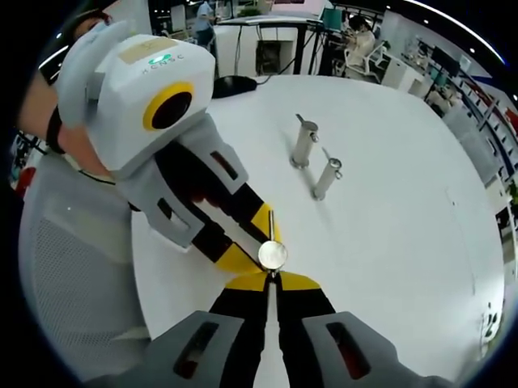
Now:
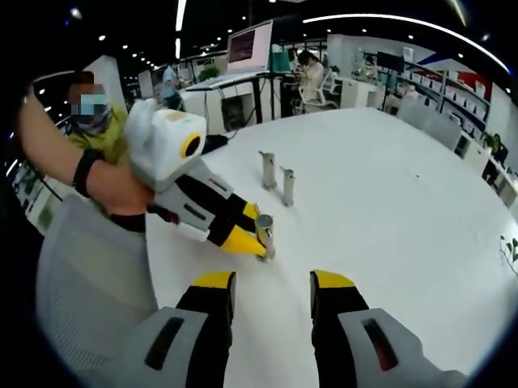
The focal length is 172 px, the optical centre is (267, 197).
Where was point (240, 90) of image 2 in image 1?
[282, 34]
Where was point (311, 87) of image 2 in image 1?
[357, 53]
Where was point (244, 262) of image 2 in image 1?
hidden
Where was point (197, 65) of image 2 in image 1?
[238, 5]
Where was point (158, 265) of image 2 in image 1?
[142, 243]
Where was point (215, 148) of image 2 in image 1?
[238, 93]
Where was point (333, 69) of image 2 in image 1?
[384, 44]
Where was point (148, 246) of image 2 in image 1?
[134, 214]
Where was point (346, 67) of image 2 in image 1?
[398, 47]
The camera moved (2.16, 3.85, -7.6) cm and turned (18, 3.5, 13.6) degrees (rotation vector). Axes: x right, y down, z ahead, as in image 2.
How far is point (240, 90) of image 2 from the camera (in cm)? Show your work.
Same point in image 1: (282, 34)
Lens distortion: too large to triangulate
Depth by eye: about 170.0 cm
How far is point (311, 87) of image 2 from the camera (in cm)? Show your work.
Same point in image 1: (357, 53)
Lens distortion: too large to triangulate
Depth by eye: about 182.0 cm
